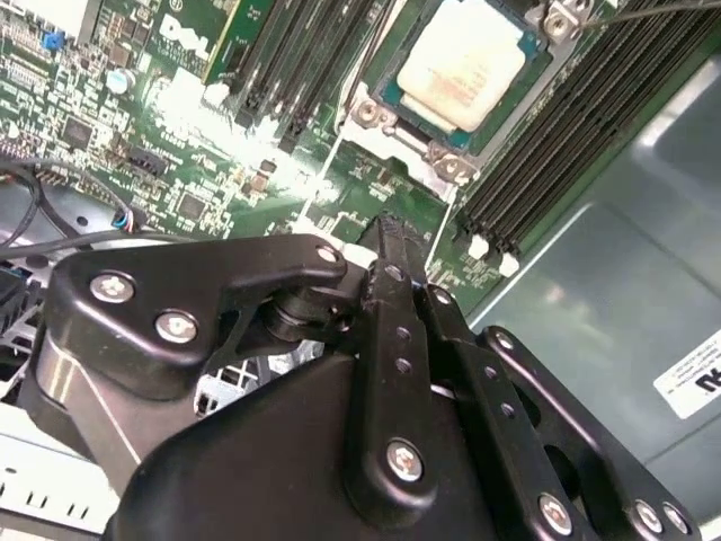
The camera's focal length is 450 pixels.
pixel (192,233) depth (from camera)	9.1 inches.
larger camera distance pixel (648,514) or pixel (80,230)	Pixel (80,230).
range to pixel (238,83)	7.3 inches.
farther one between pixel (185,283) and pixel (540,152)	Pixel (540,152).
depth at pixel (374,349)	3.3 inches.
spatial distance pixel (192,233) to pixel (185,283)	6.4 inches.
